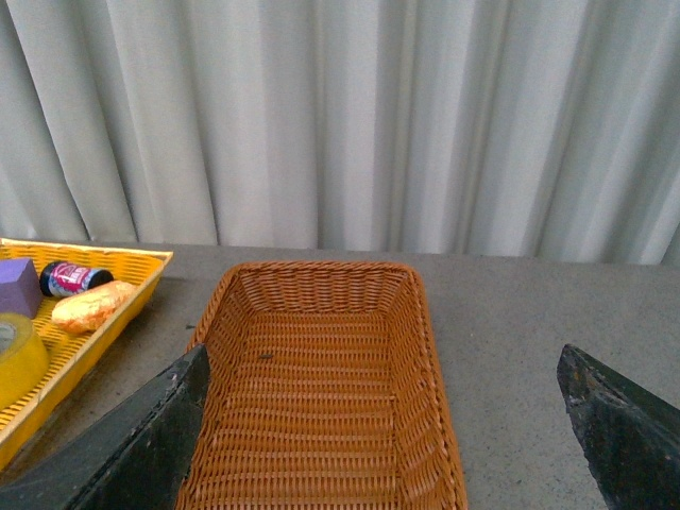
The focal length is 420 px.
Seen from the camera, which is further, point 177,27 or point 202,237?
point 202,237

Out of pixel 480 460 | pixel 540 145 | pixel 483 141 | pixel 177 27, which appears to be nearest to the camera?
pixel 480 460

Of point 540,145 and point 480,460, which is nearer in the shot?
point 480,460

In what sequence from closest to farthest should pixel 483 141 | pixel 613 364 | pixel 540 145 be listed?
pixel 613 364 < pixel 540 145 < pixel 483 141

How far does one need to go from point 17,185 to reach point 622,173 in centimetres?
92.3

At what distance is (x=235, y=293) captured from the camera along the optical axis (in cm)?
51.5

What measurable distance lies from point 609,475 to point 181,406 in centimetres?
8.6

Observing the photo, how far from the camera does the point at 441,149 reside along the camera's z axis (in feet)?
2.071

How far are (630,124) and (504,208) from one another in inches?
7.81

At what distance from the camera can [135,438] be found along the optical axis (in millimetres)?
69

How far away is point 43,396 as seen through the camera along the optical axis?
14.43 inches

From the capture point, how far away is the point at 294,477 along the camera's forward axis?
1.139ft

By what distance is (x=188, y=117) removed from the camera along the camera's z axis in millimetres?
610

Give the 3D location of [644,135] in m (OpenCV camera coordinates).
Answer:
(0.424, -0.174, 0.585)

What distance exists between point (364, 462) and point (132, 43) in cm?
56.5

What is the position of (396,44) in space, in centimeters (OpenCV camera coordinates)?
(7.7, -29.5, 57.4)

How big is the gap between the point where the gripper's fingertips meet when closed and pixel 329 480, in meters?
0.294

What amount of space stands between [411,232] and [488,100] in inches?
9.30

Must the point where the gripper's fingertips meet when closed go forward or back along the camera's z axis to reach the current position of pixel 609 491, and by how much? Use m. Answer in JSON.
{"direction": "back", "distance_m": 0.017}

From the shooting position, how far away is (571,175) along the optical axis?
66.2 cm

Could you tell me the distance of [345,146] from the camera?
63.9 cm

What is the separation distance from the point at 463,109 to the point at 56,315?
1.925ft

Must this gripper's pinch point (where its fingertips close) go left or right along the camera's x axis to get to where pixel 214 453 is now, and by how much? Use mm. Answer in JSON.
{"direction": "left", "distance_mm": 118}

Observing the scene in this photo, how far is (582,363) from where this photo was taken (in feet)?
0.297

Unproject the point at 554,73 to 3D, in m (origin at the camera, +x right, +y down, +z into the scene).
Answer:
(0.283, -0.247, 0.555)

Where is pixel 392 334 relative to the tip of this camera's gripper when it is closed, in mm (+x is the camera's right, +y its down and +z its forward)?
(53, 64, 396)
